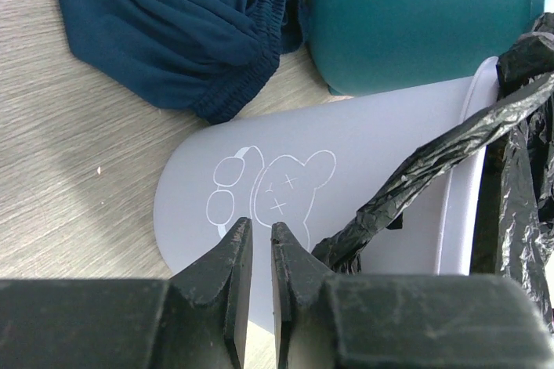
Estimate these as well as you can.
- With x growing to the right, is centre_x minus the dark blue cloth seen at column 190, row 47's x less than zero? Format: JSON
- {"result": "no"}
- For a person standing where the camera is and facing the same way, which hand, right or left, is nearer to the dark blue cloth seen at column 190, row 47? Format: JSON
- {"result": "left"}
